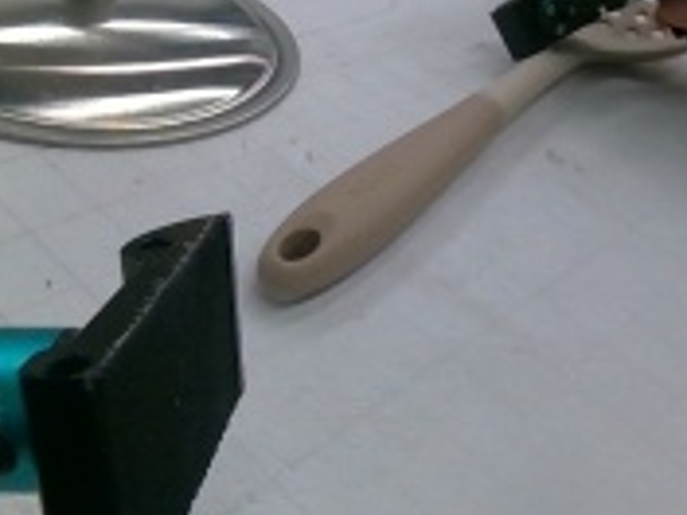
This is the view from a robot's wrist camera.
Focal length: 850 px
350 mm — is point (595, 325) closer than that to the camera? Yes
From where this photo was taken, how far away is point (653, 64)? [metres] 0.39 m
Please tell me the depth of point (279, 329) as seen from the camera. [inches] 8 in
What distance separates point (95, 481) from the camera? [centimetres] 7 cm
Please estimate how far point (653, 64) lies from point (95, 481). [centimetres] 37 cm
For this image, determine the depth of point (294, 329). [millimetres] 214 mm
